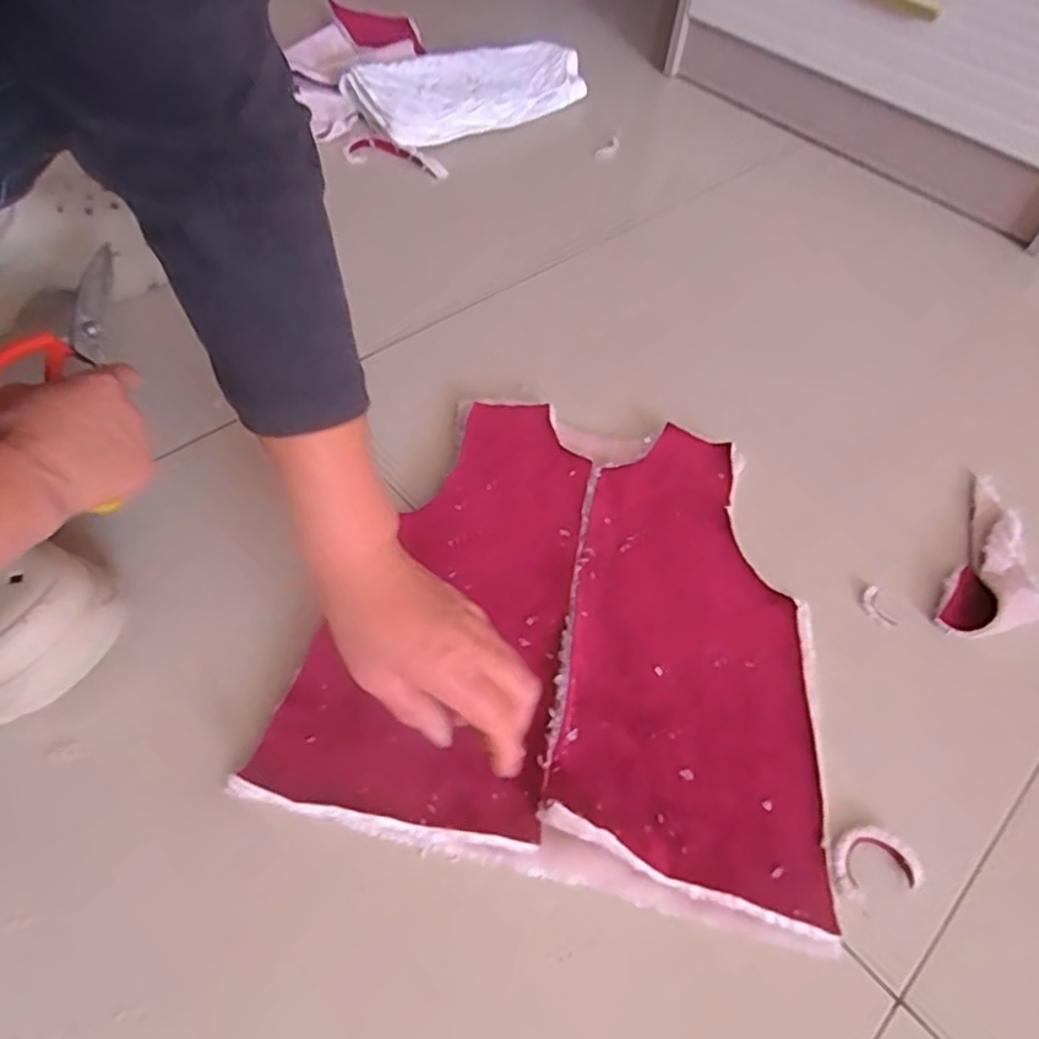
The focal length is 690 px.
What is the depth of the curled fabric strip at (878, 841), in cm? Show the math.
Endpoints: (830, 866), (922, 866)
Real span ≈ 5.4 cm
Apparent span = 922 - 830 = 92 px
Distance from the camera = focal length · real span / apparent span = 690 · 5.4 / 92 = 40.5 cm
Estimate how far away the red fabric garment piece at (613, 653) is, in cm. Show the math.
Endpoints: (236, 781), (841, 932)
Real span ≈ 43.2 cm
Apparent span = √((841 - 236)² + (932 - 781)²) = 624 px
Distance from the camera = focal length · real span / apparent span = 690 · 43.2 / 624 = 47.8 cm
